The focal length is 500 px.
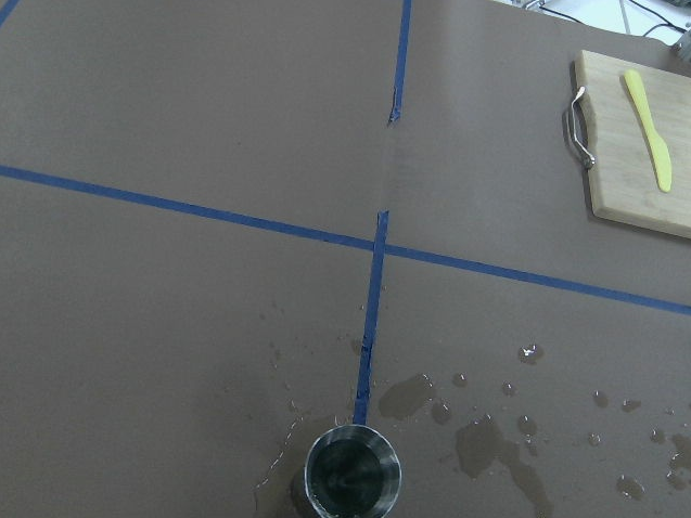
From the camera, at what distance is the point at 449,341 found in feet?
1.359

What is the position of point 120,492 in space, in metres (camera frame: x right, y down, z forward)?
(-0.145, 0.151, 0.325)

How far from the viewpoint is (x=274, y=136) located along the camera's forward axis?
48.7 cm

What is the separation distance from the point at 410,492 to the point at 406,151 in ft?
1.026

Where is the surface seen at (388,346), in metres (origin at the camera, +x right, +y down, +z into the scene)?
(0.035, 0.070, 0.404)

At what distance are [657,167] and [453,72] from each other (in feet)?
0.788

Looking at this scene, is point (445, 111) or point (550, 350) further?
point (445, 111)

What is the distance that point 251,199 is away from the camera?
0.448m

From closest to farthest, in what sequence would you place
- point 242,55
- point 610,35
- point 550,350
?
point 550,350, point 242,55, point 610,35

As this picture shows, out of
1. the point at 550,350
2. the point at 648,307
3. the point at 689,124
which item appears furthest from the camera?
the point at 689,124

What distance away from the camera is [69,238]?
0.402 meters

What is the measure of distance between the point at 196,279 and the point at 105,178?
12.6 centimetres

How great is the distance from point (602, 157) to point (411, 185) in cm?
20.9

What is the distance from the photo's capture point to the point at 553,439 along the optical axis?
1.278 ft

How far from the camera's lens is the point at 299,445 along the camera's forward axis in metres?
0.356

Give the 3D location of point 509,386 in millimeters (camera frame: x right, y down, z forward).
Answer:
(132, 102, 404)

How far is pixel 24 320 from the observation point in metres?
0.367

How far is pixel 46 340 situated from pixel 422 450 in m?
0.284

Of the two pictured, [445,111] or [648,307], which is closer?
[648,307]

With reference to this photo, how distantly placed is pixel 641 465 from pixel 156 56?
0.571 m

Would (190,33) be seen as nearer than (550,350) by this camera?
No

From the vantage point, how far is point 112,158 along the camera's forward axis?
444 mm

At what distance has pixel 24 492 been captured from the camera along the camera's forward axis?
317mm
